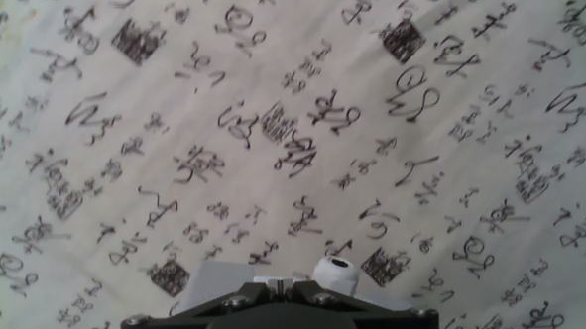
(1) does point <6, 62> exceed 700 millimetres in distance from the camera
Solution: no
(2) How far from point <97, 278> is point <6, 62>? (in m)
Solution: 0.199 metres
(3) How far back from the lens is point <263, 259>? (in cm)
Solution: 41.1 centimetres
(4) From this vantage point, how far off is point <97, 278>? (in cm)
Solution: 40.4 centimetres
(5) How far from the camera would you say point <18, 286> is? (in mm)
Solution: 400 millimetres
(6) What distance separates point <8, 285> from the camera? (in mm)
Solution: 399 millimetres
